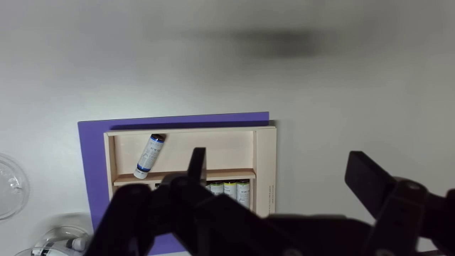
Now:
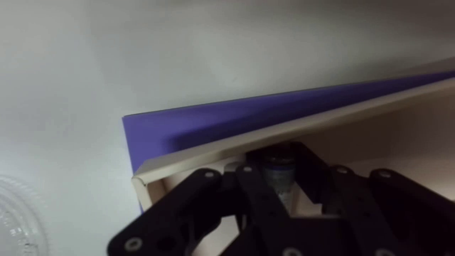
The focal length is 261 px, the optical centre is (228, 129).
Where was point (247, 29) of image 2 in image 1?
[139, 89]
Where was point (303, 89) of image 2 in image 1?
[163, 115]
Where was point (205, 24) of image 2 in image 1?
[120, 85]
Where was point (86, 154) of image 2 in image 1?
[56, 140]
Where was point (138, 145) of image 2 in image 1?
[85, 136]
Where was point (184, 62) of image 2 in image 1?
[110, 100]
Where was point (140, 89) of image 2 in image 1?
[87, 110]
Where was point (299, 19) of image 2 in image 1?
[161, 87]
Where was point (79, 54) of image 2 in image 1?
[56, 93]
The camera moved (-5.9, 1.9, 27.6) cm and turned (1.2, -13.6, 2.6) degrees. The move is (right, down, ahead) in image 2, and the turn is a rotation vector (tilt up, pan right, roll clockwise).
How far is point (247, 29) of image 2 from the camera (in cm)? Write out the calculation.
In image 1: (139, 89)
Lens distortion: small
Corrected for the turn = (139, 89) rotated by (-1.2, 13.6, -2.6) degrees = (203, 99)
Disparity in y = 99 - 29 = 70 px
Pixels from centre = 99 - 129 = -30 px
Depth = (focal length * move down - pixels from centre * move ahead) / disparity = (261 * 1.9 - (-30) * 27.6) / 70 = (495.9 - (-828)) / 70 = 1323.9 / 70 = 18.9 cm
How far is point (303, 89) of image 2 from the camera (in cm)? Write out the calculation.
In image 1: (163, 115)
Lens distortion: small
Corrected for the turn = (163, 115) rotated by (-1.2, 13.6, -2.6) degrees = (226, 122)
Disparity in x = 226 - 303 = -77 px
Pixels from centre = 226 - 228 = -2 px
Depth = (focal length * move right - pixels from centre * move ahead) / disparity = (261 * (-5.9) - (-2) * 27.6) / (-77) = (-1539.9 - (-55.2)) / (-77) = -1484.7 / (-77) = 19.3 cm
